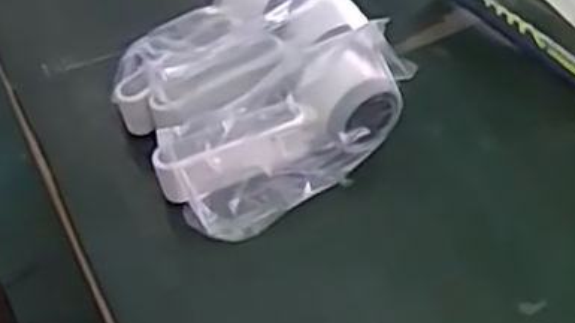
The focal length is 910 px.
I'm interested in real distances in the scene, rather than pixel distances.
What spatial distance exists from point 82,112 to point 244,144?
0.14m

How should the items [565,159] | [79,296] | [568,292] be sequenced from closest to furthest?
[568,292] → [565,159] → [79,296]

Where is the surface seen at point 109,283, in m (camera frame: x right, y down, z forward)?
(-0.110, 0.076, 0.574)

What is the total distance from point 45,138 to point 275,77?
17.6 cm

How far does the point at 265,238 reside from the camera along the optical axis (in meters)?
0.60

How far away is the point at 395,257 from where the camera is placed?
1.916 ft

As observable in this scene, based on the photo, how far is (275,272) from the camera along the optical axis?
22.97 inches

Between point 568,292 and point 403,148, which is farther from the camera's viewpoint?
point 403,148

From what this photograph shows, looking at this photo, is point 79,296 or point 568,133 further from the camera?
point 79,296

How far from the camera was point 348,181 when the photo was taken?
0.63 meters

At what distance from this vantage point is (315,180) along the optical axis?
616 millimetres

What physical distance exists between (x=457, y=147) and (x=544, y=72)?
0.10 m

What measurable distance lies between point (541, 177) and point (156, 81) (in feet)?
0.88

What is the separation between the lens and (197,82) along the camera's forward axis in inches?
24.42

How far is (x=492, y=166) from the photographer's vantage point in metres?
0.62

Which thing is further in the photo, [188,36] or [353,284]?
[188,36]

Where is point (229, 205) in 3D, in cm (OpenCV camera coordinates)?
(-3.8, 2.9, 59.9)

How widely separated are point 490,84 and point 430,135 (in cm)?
7.1

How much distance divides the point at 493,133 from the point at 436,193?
6.5 cm

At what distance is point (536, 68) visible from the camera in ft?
2.21

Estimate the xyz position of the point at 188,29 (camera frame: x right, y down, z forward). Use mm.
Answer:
(-70, -94, 649)

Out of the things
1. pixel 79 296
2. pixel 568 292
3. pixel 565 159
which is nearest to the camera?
pixel 568 292

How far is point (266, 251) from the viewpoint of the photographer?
0.59 m
